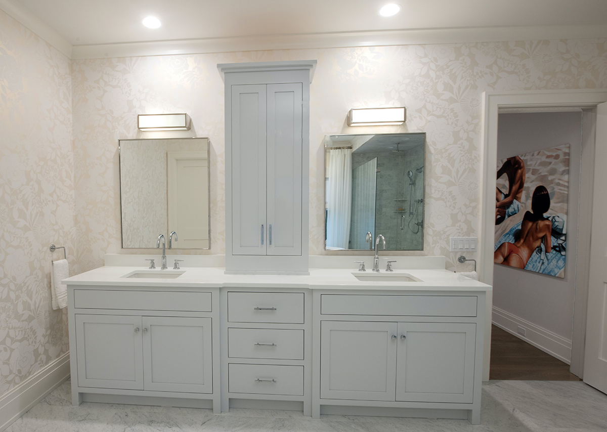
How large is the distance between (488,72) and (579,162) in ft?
3.67

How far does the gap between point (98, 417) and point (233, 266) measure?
1.26m

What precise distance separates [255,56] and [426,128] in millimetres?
1477

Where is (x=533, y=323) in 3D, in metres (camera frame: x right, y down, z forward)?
(2.30, 1.07, 2.89)

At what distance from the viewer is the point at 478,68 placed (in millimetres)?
2244

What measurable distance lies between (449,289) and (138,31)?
113 inches

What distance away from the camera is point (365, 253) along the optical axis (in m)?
2.32

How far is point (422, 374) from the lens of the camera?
5.89ft

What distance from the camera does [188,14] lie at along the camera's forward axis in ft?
6.55

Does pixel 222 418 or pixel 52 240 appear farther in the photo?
pixel 52 240

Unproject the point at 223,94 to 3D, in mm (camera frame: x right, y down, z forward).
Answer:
(-655, -990, 2361)

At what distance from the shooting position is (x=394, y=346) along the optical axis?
5.87ft

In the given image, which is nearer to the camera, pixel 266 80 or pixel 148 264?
pixel 266 80

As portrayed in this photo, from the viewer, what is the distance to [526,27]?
216 cm

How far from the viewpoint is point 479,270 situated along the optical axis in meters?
2.28

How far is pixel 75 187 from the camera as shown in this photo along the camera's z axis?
95.6 inches

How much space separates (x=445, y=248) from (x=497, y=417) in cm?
114

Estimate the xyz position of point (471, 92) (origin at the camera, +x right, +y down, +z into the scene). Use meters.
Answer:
(1.31, -0.97, 2.26)

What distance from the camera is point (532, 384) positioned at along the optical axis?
2.22m

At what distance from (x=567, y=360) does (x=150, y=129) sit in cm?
407
